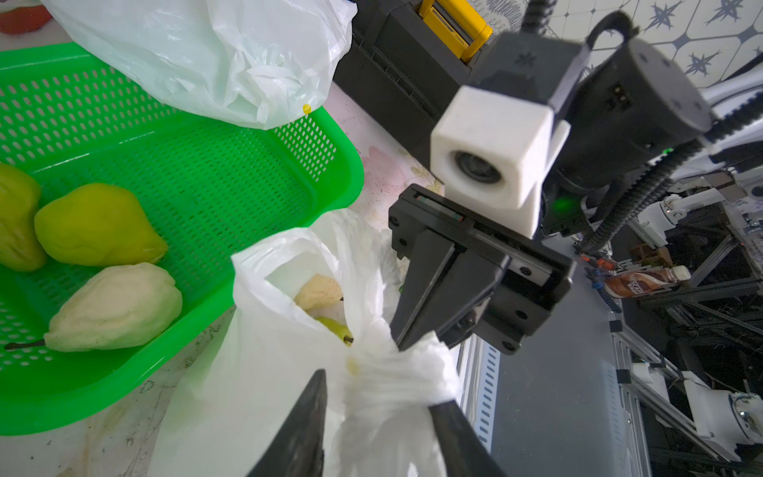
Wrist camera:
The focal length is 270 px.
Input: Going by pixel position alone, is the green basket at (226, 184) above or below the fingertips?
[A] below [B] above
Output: [B] above
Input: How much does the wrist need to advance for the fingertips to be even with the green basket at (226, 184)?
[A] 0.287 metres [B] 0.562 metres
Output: [A] 0.287 metres
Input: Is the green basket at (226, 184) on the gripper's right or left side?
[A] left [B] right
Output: [A] left
